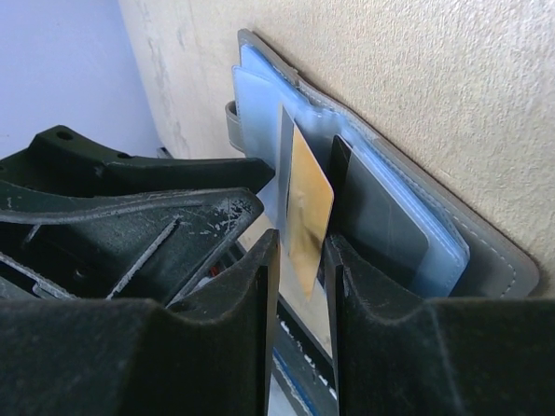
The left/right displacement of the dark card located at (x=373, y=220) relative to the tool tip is 0.025 m to the right.
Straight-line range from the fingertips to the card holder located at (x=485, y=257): 0.074 m.
